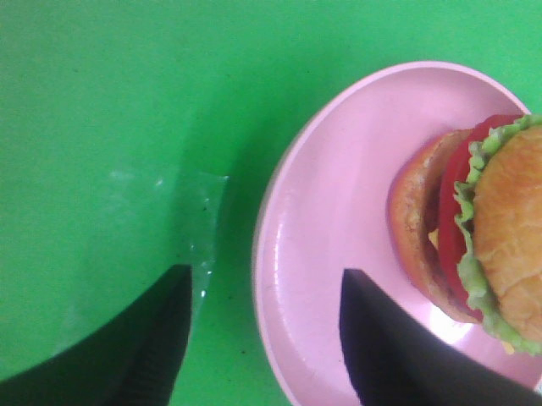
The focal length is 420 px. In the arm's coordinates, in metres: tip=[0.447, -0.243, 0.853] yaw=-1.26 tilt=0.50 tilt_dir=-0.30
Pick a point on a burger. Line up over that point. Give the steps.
Burger: pixel (483, 245)
Where the gripper would land: (210, 257)
Gap right in the picture ~ 0.114 m
Gap up in the picture ~ 0.009 m
Picture right, in the arm's axes = (cos(yaw), sin(yaw)) = (cos(-1.26), sin(-1.26)) = (0.306, -0.952)
Picture up, in the arm's axes = (-sin(yaw), cos(yaw)) = (0.952, 0.306)
Move = gap right * picture right + gap up * picture up = 0.114 * (0.306, -0.952) + 0.009 * (0.952, 0.306) = (0.043, -0.106) m
Goal = tip + move = (0.447, -0.243) + (0.043, -0.106) = (0.490, -0.349) m
Length of the move = sqrt(0.043**2 + (-0.106)**2) = 0.114 m
Already lined up (within 0.02 m)? 0.114 >= 0.02, so no
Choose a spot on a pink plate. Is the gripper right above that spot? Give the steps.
Pink plate: pixel (330, 220)
Where the gripper would land: (210, 257)
Gap right in the picture ~ 0.065 m
Gap up in the picture ~ 0.018 m
Picture right, in the arm's axes = (cos(yaw), sin(yaw)) = (cos(-1.26), sin(-1.26)) = (0.306, -0.952)
Picture up, in the arm's axes = (-sin(yaw), cos(yaw)) = (0.952, 0.306)
Move = gap right * picture right + gap up * picture up = 0.065 * (0.306, -0.952) + 0.018 * (0.952, 0.306) = (0.037, -0.056) m
Goal = tip + move = (0.447, -0.243) + (0.037, -0.056) = (0.484, -0.299) m
Length of the move = sqrt(0.037**2 + (-0.056)**2) = 0.067 m
Lined up (within 0.02 m)? 0.067 >= 0.02, so no
